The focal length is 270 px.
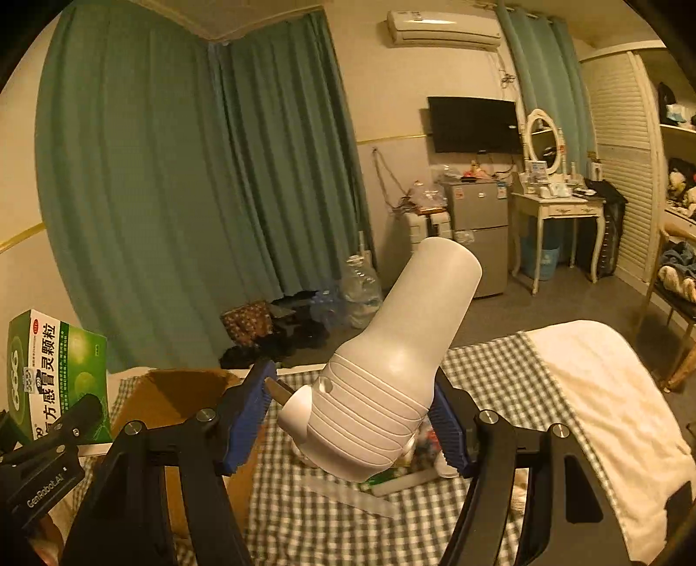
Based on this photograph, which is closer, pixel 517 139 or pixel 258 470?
pixel 258 470

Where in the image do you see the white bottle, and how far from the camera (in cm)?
[391,361], 8.6 cm

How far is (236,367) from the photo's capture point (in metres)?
1.402

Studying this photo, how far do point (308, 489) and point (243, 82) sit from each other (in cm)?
231.8

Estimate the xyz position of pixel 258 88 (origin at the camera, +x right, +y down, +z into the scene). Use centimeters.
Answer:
(-66.7, -150.4, 148.2)

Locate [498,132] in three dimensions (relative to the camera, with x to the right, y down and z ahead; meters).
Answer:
(1.059, -1.126, 1.426)

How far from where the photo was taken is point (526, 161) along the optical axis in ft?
4.777

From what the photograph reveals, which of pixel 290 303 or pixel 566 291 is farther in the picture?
pixel 290 303

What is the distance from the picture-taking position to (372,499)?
0.287 m

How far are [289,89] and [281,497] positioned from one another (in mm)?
2185

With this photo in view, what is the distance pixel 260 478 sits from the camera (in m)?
0.337

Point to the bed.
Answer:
[609, 392]

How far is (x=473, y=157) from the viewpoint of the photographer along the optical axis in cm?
158.9

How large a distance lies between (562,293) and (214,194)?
2490 mm

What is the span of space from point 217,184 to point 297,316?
3.551 ft

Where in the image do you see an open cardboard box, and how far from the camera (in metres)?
(174, 392), 0.410 metres

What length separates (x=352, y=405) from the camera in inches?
3.17

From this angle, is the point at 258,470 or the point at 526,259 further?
the point at 526,259

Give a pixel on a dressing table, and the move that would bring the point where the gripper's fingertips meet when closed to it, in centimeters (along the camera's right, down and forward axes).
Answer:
(556, 209), offset (133.4, -56.8, 114.9)

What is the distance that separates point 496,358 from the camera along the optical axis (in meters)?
0.454

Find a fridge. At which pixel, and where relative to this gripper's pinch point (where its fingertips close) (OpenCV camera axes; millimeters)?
(478, 230), offset (787, -407, 1339)

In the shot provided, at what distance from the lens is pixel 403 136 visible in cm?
160.4
